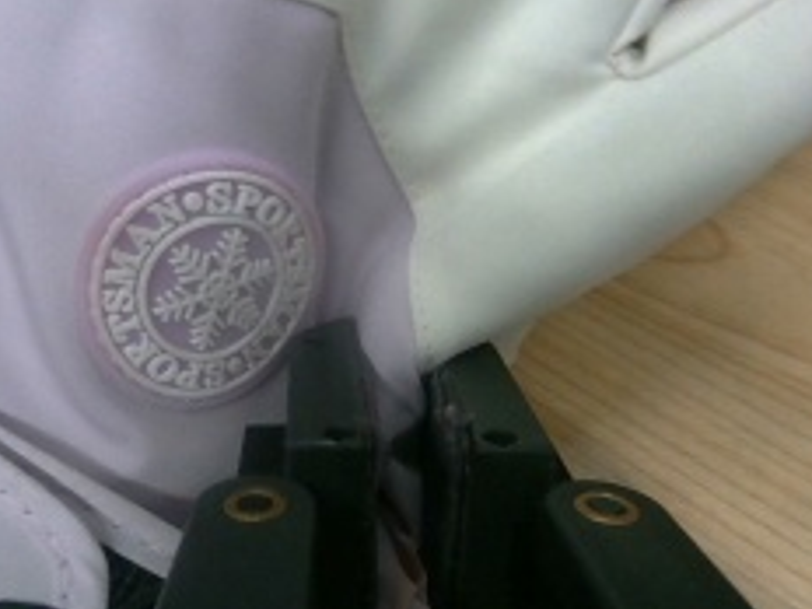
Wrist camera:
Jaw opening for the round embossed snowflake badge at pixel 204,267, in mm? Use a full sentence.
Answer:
A grasp on the round embossed snowflake badge at pixel 204,267 requires a jaw opening of about 25 millimetres.
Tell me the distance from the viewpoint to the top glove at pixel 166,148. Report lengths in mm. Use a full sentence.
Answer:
The top glove at pixel 166,148 sits 81 millimetres from the camera.
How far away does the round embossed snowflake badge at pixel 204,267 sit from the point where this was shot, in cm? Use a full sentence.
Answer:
The camera sees the round embossed snowflake badge at pixel 204,267 at a depth of 8.6 centimetres.
